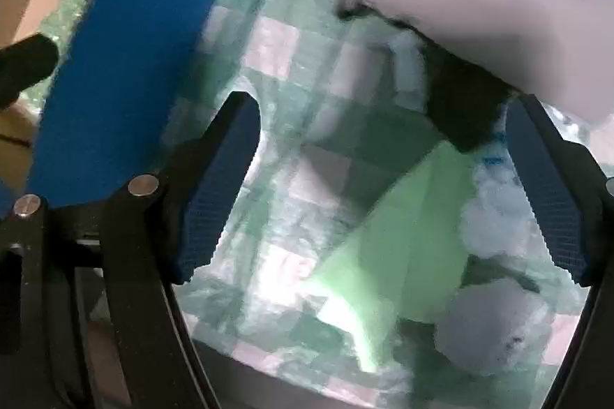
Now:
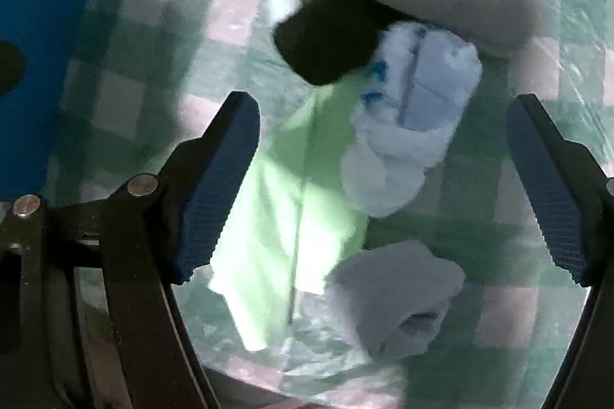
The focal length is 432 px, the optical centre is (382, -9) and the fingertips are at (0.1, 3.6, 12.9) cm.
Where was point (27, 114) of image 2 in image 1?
[128, 144]
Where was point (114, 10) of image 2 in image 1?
[233, 57]
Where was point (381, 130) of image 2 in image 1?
[498, 188]
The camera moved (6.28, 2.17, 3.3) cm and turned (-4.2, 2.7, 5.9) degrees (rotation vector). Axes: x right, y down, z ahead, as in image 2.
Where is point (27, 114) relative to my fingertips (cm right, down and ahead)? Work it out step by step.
In image 1: (128, 144)
Lens distortion: too large to triangulate
Estimated depth ≈ 19.1 cm
Right of the camera ≈ -22.0 cm
Down from the camera ≈ 7.6 cm
From the fingertips = (right, down, depth) - fingertips = (-22.0, 7.6, 19.1) - (0.1, 3.6, 12.9) = (-22.1, 4.0, 6.2) cm
Between the fingers? no
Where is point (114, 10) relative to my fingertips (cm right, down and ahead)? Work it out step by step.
In image 1: (233, 57)
Lens distortion: too large to triangulate
Estimated depth ≈ 23.3 cm
Right of the camera ≈ -16.8 cm
Down from the camera ≈ 1.2 cm
From the fingertips = (right, down, depth) - fingertips = (-16.8, 1.2, 23.3) - (0.1, 3.6, 12.9) = (-16.9, -2.4, 10.4) cm
Between the fingers? no
